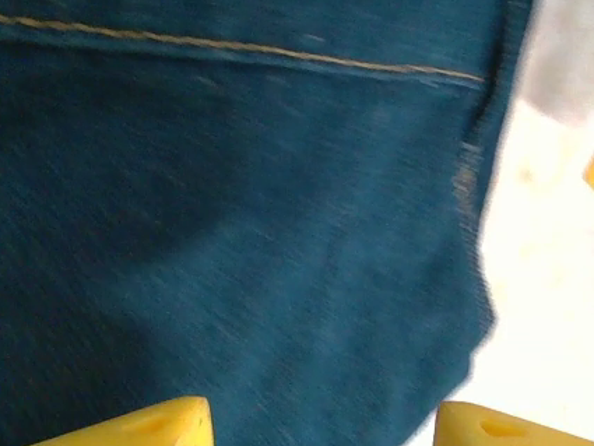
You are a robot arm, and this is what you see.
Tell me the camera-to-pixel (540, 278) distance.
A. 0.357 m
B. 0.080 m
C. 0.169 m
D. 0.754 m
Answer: A.
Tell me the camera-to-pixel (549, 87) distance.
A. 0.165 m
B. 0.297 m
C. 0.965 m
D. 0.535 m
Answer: B.
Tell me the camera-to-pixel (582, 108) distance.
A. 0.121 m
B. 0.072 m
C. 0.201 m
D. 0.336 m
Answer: D.
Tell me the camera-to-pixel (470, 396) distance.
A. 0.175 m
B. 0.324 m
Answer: B.
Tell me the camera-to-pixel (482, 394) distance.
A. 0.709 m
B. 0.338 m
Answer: B.
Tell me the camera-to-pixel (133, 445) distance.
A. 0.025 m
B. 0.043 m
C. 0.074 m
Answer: C.
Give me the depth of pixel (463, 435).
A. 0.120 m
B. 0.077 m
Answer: B.
